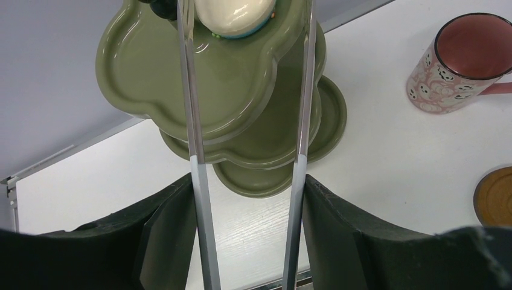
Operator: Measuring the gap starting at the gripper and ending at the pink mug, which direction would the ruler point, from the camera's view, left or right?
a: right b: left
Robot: a
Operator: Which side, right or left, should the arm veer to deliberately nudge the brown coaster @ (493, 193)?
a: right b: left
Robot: a
